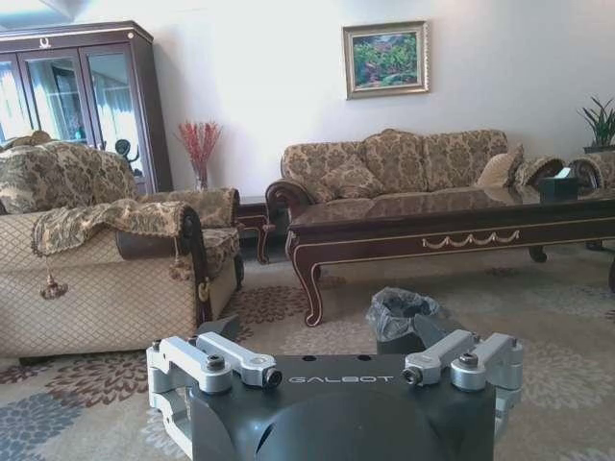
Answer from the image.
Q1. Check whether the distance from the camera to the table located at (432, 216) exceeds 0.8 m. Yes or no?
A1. yes

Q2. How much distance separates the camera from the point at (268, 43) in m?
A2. 3.57 m

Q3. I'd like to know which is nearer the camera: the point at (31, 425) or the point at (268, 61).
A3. the point at (31, 425)

